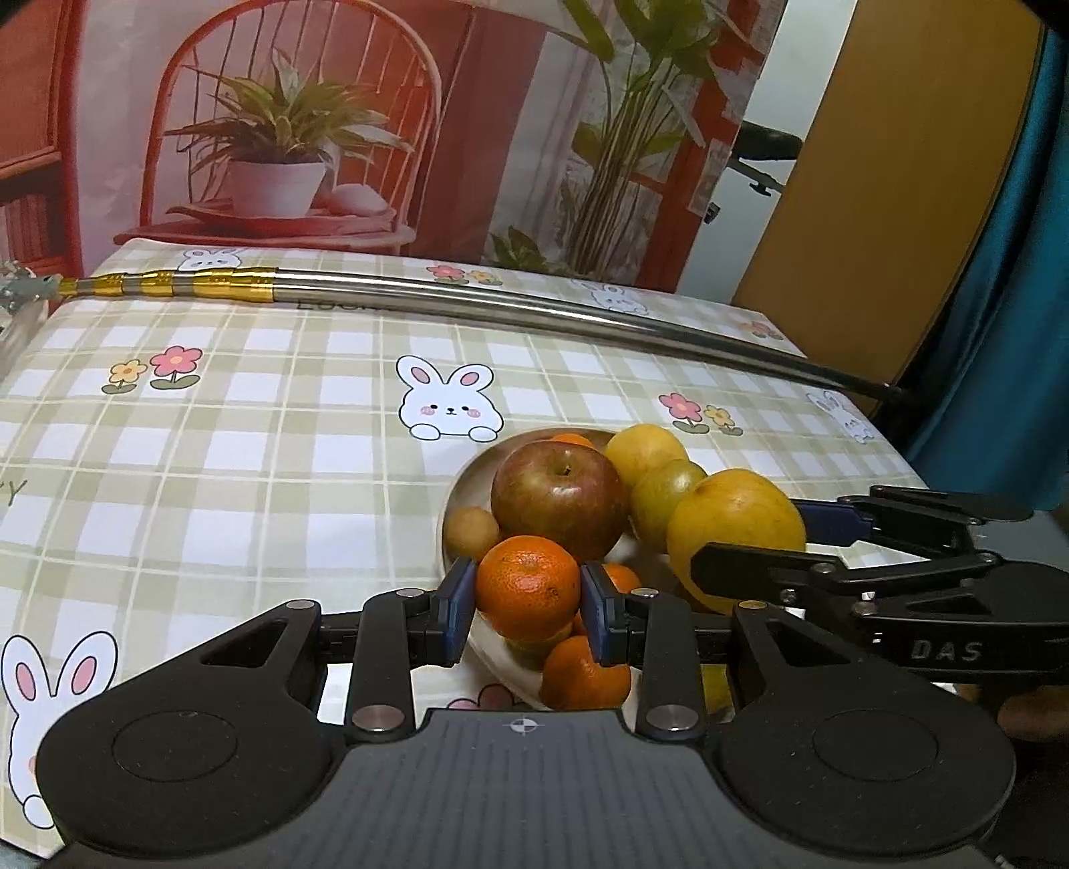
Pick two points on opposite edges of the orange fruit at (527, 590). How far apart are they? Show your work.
Physical span ≈ 3.3 cm
Edges: (527, 535), (527, 642)
Span in pixels = 642 − 535 = 107 px
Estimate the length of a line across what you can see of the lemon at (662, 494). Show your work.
Physical span ≈ 4.5 cm
Edges: (639, 538), (682, 458)
Span in pixels = √((682 − 639)² + (538 − 458)²) = 91 px
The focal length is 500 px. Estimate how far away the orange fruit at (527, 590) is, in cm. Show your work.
Depth = focal length × physical span ÷ span in pixels = 500 × 3.3 ÷ 107 = 15.4 cm
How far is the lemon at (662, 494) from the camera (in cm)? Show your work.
Depth = focal length × physical span ÷ span in pixels = 500 × 4.5 ÷ 91 = 24.7 cm
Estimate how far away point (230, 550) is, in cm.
21.2
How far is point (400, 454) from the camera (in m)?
0.294
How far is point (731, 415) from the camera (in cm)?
44.1
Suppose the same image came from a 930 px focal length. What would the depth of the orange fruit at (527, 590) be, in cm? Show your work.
Depth = focal length × physical span ÷ span in pixels = 930 × 3.3 ÷ 107 = 28.7 cm
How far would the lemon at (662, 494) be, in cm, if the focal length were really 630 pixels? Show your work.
Depth = focal length × physical span ÷ span in pixels = 630 × 4.5 ÷ 91 = 31.2 cm
